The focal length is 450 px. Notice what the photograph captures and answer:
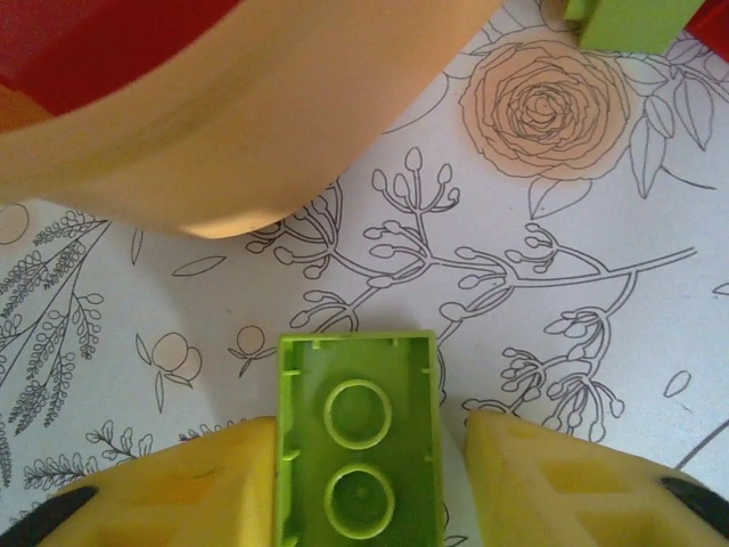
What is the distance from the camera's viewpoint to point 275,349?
103 millimetres

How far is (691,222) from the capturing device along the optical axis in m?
0.096

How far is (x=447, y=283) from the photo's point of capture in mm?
101

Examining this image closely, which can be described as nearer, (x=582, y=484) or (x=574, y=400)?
(x=582, y=484)

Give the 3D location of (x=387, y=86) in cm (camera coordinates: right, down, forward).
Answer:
(0.4, -3.4, 8.1)

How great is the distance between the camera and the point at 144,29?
0.394 ft

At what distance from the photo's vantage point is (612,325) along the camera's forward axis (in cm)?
9.4

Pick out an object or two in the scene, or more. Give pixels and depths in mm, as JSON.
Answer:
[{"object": "lime green lego", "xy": [359, 450], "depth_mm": 93}]

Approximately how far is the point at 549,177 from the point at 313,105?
0.210 ft

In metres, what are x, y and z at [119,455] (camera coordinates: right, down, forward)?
(-0.059, 0.043, 0.103)

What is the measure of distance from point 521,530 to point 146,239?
0.104 meters

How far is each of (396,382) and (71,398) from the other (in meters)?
0.080

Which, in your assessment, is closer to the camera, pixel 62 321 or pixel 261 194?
pixel 261 194

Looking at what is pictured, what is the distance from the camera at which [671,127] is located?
0.329 feet

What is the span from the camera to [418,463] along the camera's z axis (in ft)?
0.302

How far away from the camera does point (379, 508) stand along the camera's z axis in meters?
0.090

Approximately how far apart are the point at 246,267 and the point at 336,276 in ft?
0.074

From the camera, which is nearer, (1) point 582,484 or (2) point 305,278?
(1) point 582,484
